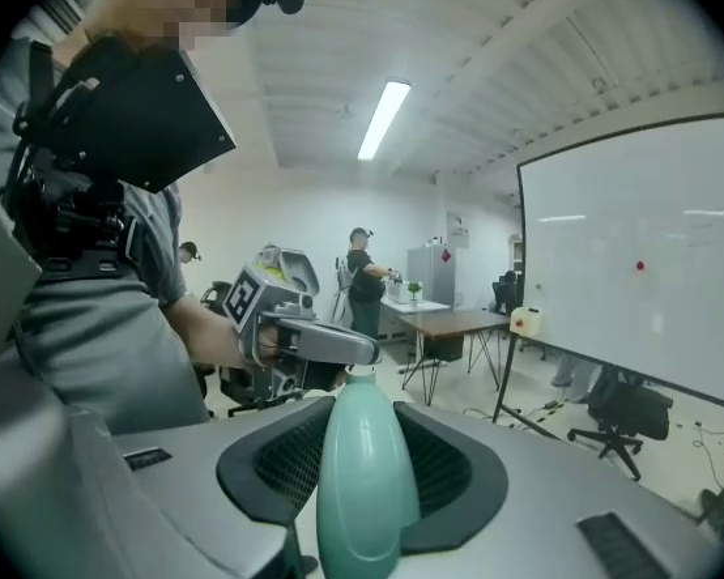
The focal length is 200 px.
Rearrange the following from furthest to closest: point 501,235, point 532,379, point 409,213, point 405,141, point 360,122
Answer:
point 501,235 > point 409,213 > point 405,141 > point 360,122 > point 532,379

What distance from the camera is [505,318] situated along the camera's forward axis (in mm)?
1834

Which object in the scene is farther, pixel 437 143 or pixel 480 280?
pixel 480 280

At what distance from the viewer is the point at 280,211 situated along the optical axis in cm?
312.4

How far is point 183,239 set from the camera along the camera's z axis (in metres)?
2.703

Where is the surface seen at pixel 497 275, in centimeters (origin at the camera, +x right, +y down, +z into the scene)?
(326.7, -36.6, 421.6)

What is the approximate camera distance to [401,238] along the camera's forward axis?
362.3cm

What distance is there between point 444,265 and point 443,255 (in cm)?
17.9

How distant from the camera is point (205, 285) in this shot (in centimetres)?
286.3

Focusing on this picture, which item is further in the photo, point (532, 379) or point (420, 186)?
point (420, 186)

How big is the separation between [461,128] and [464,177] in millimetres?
1845

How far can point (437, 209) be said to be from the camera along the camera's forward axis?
3789 millimetres

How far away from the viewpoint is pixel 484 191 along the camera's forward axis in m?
3.991

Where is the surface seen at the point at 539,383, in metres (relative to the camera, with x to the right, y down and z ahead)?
(2.213, 1.161, 1.811)

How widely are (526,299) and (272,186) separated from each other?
3.774 metres

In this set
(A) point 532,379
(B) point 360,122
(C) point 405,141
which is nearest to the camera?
(A) point 532,379

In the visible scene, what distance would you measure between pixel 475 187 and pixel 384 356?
13.726 feet

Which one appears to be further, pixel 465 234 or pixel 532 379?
pixel 465 234

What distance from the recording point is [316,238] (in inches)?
129.44

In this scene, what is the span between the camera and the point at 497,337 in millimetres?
3549

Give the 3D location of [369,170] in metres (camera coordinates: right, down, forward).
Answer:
(0.133, -2.263, 3.441)

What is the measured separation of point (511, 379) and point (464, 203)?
3.551 m

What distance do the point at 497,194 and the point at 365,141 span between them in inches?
155.11
